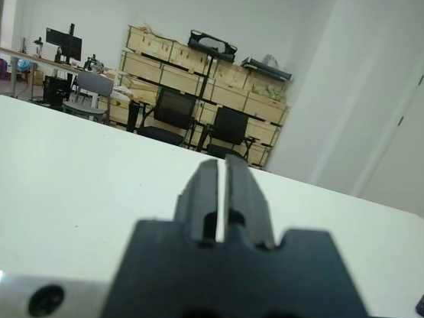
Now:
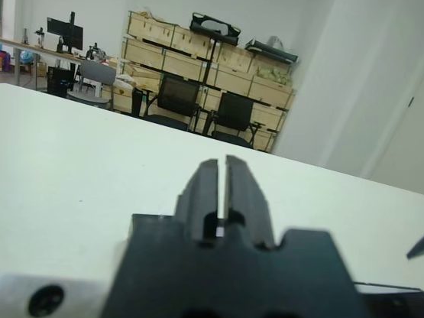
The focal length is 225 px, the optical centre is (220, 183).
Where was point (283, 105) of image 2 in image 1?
[277, 120]
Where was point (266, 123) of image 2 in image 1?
[260, 138]
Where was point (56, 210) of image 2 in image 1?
[49, 236]
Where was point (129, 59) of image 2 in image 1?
[127, 71]
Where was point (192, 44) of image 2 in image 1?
[189, 60]
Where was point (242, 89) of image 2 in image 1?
[237, 105]
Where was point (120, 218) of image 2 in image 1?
[115, 244]
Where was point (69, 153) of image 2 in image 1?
[64, 171]
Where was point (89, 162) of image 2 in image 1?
[85, 181]
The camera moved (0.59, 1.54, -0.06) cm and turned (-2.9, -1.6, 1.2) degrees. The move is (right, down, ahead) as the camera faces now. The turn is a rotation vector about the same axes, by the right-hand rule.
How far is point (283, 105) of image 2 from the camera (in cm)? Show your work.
Match in image 1: (277, 120)
Lens distortion: small
With the camera's turn undone = (277, 120) rotated by (2.9, 1.6, -1.2) degrees = (283, 106)
Disparity in y = 106 - 105 = 1 px, too small to triangulate
Estimated depth ~ 302.1 cm
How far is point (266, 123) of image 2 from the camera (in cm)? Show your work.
Match in image 1: (260, 138)
Lens distortion: small
With the camera's turn undone = (260, 138) rotated by (2.9, 1.6, -1.2) degrees = (266, 125)
Disparity in y = 125 - 123 = 2 px, too small to triangulate
Estimated depth ~ 309.0 cm
